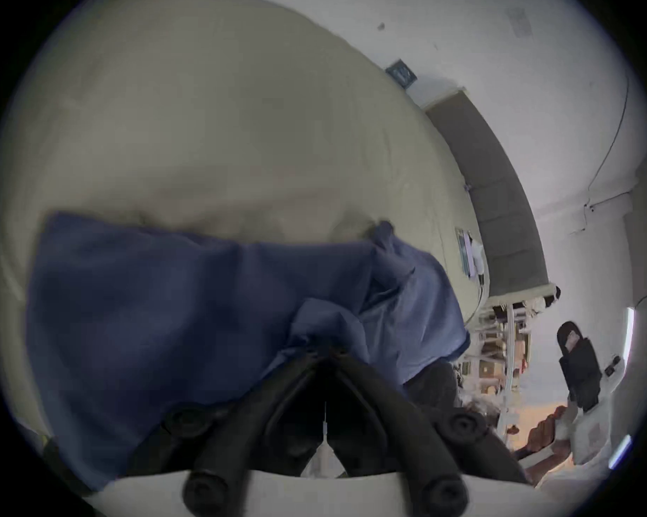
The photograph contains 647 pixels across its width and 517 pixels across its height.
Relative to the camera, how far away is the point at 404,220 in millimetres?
272

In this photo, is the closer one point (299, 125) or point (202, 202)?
point (202, 202)

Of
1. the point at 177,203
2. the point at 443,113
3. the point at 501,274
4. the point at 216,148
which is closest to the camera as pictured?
the point at 177,203

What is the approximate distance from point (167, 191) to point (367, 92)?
1.507 ft

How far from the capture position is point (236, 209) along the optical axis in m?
0.120

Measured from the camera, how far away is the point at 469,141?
2.253 feet

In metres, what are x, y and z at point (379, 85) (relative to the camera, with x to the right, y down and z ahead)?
(0.166, -0.528, 0.441)

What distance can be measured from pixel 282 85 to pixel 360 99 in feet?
0.655

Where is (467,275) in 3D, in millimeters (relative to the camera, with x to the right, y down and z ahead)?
(439, 53, 503)

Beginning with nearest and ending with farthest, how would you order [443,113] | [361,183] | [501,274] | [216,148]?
[216,148], [361,183], [501,274], [443,113]

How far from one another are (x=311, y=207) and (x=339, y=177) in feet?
0.198

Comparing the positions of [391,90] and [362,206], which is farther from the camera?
[391,90]

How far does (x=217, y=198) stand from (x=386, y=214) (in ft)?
0.644

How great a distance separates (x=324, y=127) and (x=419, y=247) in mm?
219

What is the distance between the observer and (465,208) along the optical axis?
0.625 metres

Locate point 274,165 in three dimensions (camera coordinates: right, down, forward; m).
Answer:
(-0.040, -0.075, 0.146)

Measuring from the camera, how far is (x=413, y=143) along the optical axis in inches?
16.73

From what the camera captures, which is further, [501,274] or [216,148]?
[501,274]

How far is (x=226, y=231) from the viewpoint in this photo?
4.48 inches

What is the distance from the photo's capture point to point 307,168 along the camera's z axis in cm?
16.9

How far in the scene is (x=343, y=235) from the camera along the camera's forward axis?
7.04 inches

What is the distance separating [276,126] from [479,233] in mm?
848

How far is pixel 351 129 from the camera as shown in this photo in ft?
0.786
